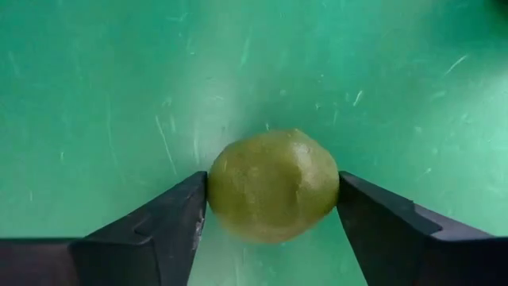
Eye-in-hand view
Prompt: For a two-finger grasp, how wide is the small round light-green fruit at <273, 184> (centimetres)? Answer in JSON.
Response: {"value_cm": 5.0}

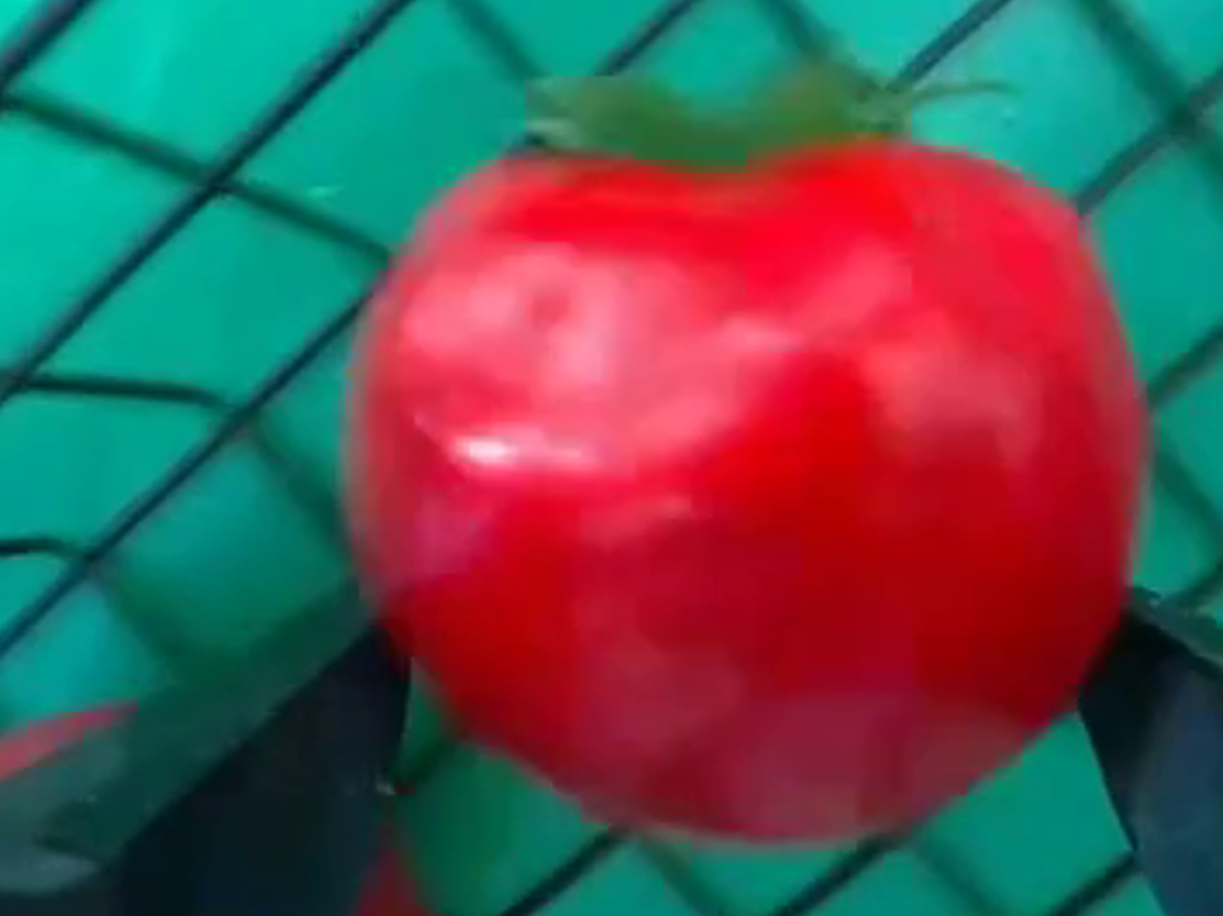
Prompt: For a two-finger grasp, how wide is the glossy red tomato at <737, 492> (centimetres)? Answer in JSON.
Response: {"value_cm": 6.1}

